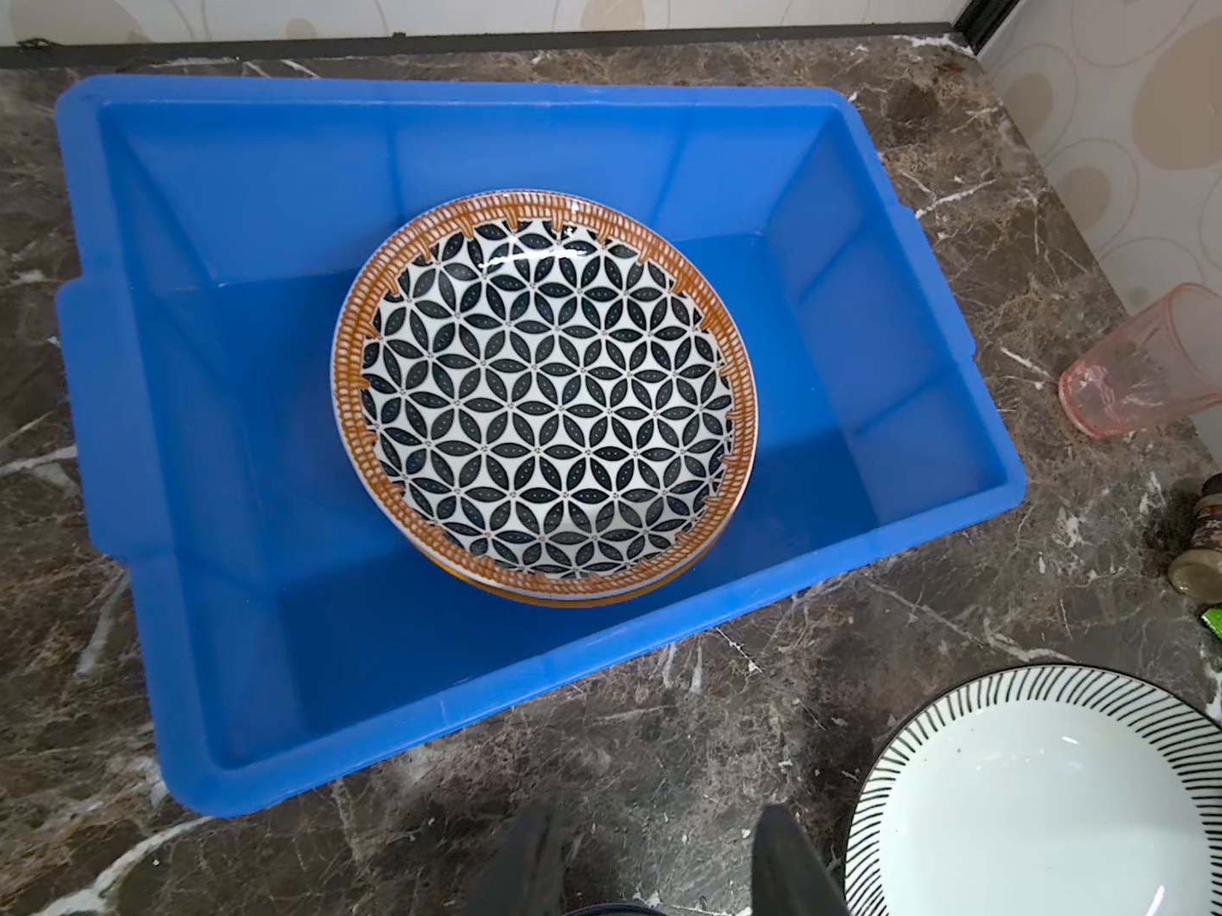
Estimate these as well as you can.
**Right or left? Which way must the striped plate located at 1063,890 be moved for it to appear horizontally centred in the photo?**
left

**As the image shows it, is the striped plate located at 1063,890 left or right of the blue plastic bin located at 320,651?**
right

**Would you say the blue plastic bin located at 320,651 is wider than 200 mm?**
yes

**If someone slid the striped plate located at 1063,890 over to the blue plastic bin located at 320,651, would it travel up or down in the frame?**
up

